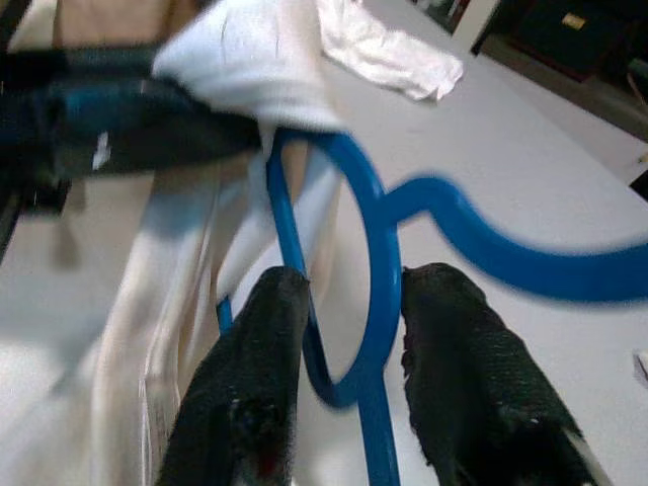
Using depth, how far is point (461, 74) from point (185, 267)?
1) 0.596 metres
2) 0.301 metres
1) 0.596 metres
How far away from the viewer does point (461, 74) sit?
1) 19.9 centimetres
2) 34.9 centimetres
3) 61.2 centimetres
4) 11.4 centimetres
3) 61.2 centimetres
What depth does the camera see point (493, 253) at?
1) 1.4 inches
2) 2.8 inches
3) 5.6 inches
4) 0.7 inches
2) 2.8 inches
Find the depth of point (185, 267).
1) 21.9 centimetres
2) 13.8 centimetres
2) 13.8 centimetres
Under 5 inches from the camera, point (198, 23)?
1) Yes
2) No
1) Yes
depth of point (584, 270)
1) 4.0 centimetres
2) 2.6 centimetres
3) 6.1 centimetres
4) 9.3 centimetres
3) 6.1 centimetres
